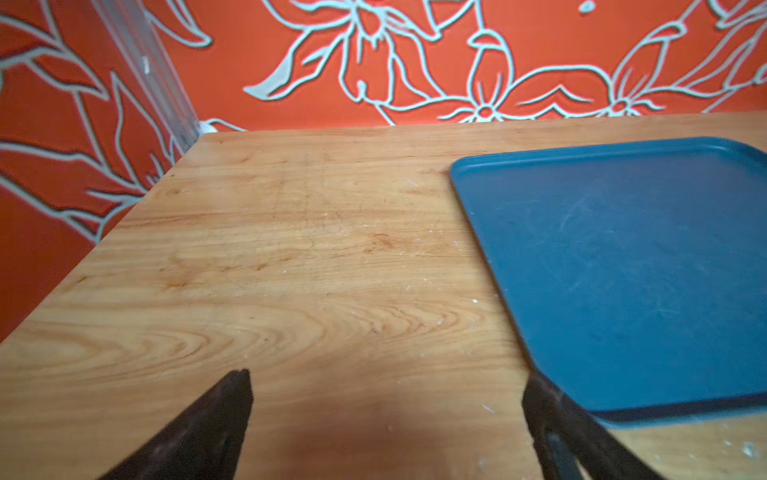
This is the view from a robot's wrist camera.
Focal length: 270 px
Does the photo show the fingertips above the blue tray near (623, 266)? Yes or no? no
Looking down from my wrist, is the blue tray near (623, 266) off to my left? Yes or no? no
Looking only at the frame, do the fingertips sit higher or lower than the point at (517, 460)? higher
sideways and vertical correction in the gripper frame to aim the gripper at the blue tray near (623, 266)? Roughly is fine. 20 centimeters to the right and 4 centimeters down
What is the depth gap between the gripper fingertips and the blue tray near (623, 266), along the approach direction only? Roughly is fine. 12 centimeters
